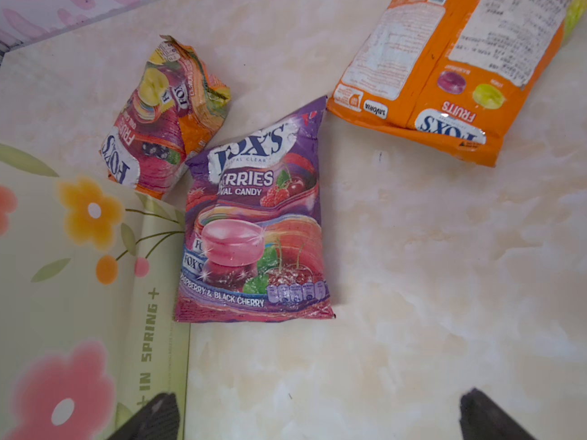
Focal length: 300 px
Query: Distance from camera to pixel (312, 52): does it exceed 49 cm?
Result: no
